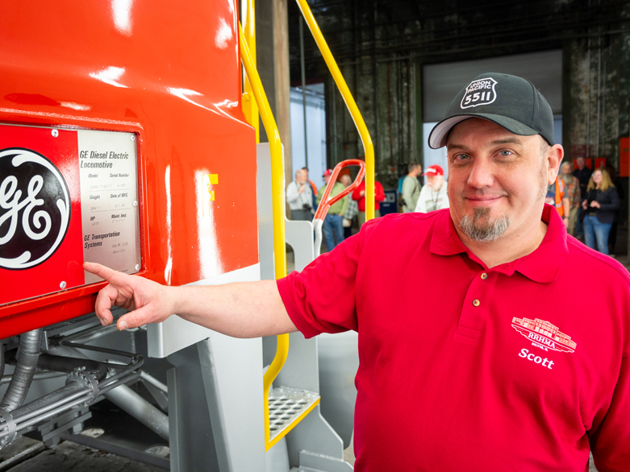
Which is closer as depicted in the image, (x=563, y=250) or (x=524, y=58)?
(x=563, y=250)

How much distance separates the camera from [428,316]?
1181mm

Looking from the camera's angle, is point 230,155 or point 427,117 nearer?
point 230,155

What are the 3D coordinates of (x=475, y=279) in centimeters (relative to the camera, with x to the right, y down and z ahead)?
(36, 10, 118)

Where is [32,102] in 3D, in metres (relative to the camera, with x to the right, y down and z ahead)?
(-0.46, -0.22, 0.87)

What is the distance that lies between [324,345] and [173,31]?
197 cm

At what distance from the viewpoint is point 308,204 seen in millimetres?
9035

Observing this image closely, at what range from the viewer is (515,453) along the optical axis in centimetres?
107

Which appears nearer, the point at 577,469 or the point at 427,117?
the point at 577,469

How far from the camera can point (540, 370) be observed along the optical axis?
1.07 metres

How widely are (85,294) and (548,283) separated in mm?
931

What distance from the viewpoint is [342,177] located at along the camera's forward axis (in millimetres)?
10875

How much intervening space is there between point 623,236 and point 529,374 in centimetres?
1323

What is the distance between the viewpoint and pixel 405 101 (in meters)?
14.1

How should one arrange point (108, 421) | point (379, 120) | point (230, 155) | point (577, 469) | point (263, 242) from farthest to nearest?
point (379, 120), point (108, 421), point (263, 242), point (230, 155), point (577, 469)

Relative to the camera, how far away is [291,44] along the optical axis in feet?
52.4

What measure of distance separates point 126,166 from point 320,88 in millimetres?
20575

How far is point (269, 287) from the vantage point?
1378mm

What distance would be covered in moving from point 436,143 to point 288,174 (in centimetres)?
945

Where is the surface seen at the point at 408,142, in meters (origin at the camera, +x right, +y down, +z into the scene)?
(2.51, -2.52, 14.28)

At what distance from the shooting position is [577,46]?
12.1 meters

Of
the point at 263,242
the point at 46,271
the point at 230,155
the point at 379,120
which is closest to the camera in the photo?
the point at 46,271

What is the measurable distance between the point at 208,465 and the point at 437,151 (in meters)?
13.3
